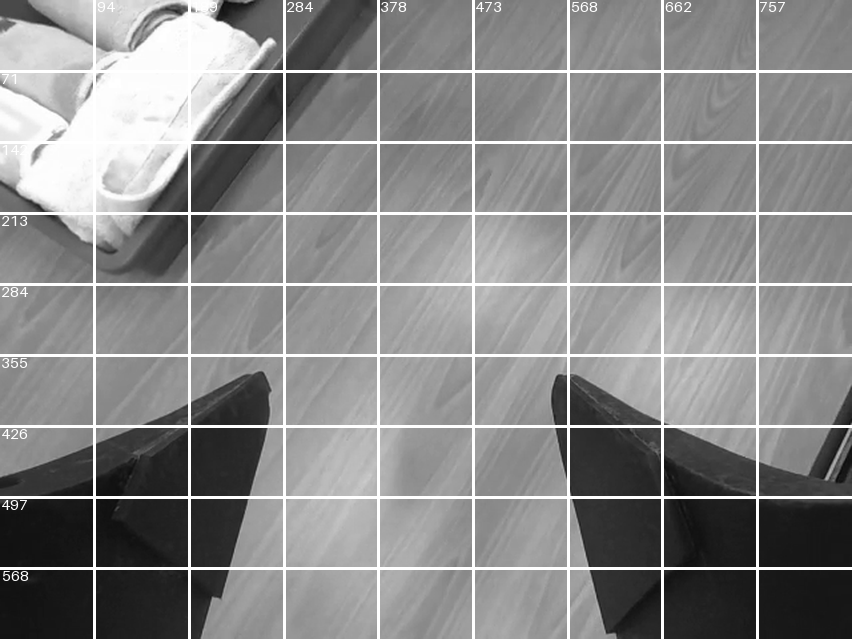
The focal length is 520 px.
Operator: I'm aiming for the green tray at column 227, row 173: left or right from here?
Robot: left
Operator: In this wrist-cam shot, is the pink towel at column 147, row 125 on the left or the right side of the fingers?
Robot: left
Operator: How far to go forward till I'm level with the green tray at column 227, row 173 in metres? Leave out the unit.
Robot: 0.274
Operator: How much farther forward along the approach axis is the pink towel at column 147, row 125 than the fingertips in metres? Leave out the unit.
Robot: 0.251
